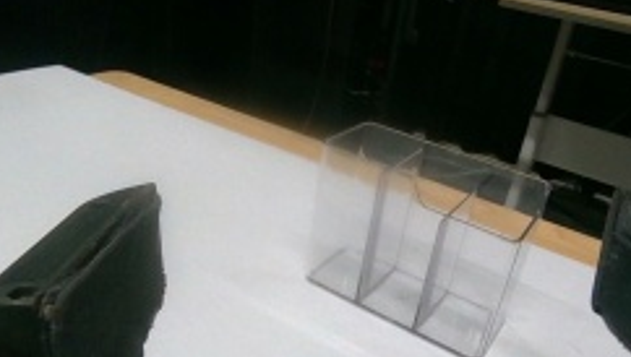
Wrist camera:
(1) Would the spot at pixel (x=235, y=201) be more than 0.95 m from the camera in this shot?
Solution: Nope.
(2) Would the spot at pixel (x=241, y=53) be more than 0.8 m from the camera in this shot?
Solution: Yep.
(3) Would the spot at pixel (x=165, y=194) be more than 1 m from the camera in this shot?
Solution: Nope.
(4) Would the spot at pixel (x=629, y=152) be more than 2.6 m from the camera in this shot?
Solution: Nope.
